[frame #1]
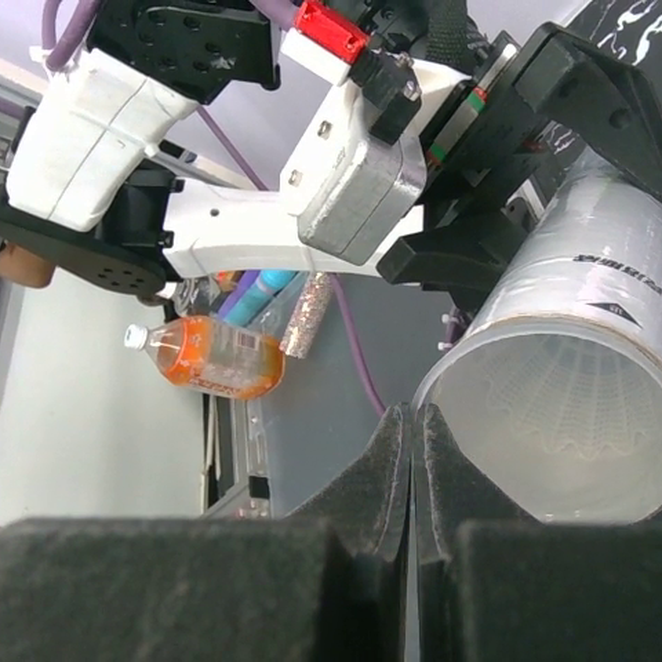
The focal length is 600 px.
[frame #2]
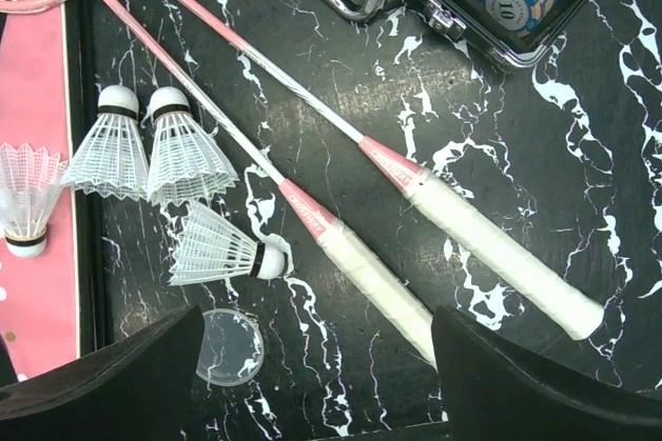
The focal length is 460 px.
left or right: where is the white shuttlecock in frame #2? left
